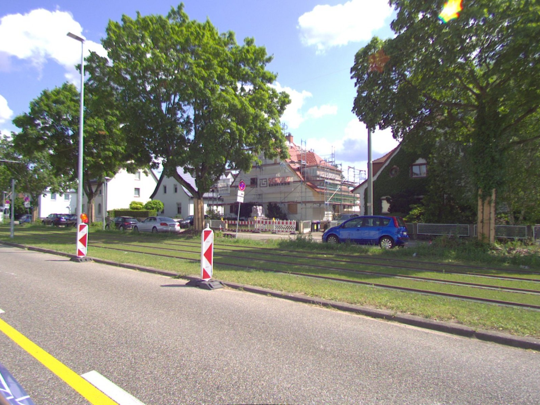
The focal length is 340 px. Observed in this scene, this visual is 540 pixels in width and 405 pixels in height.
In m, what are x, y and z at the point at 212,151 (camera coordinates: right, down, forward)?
(-3.43, -2.94, 19.91)

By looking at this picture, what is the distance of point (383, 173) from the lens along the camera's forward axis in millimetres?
28748

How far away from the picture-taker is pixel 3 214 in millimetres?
48399

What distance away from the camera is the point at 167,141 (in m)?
21.2

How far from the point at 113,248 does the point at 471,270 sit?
1397cm

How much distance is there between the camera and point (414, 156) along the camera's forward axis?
2721 centimetres

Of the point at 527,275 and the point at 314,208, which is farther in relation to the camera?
the point at 314,208

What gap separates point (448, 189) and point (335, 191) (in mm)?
14267

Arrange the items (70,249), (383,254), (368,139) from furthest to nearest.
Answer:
(368,139), (70,249), (383,254)

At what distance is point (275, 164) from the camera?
34959 mm

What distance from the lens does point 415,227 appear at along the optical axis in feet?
70.6

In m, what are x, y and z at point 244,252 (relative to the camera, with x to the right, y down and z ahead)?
(-1.02, 1.98, 13.56)

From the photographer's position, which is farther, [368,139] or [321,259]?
[368,139]

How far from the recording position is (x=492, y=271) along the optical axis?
30.4ft

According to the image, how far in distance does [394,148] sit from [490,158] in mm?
20069

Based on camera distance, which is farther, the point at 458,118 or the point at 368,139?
the point at 368,139

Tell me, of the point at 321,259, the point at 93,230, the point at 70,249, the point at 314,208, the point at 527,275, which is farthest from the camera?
the point at 314,208

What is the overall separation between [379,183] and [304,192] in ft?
25.1

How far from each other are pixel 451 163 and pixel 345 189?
13.3 metres

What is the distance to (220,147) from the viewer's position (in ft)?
66.9

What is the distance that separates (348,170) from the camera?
1466 inches

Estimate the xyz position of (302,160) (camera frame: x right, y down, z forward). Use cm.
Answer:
(316, -400, 3326)

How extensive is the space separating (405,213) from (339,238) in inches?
453
